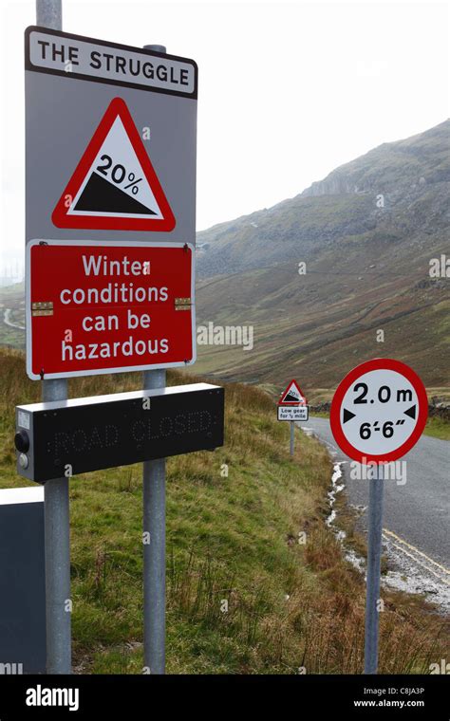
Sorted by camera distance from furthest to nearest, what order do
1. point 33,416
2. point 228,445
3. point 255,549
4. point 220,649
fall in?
point 228,445
point 255,549
point 220,649
point 33,416

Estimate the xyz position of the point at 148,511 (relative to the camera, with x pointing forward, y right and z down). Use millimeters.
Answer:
(3373, -402, 796)

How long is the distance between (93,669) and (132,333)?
2906mm

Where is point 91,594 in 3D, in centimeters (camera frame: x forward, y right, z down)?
(578, -120, 211)

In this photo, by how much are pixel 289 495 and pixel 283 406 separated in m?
3.61

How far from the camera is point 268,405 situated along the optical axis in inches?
864

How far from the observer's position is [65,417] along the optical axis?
2.98m

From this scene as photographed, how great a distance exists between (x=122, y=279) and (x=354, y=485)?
13.9 m

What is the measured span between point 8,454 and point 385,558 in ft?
20.3

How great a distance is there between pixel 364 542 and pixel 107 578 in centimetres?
622

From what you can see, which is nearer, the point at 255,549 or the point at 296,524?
the point at 255,549

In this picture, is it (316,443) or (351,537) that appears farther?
(316,443)

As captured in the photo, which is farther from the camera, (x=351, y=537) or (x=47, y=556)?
(x=351, y=537)

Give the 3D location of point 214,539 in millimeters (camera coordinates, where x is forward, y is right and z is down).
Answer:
(8062, -137, 2248)

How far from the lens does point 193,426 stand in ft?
11.3

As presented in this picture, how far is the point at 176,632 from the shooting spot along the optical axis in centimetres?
560

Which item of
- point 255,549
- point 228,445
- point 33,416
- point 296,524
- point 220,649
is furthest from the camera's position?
point 228,445

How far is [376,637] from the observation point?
4211mm

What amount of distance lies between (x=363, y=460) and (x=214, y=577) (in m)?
3.19

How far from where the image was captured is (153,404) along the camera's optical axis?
3299 millimetres

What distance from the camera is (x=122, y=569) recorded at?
6.36 metres

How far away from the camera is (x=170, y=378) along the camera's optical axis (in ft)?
54.3

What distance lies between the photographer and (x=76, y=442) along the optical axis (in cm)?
302
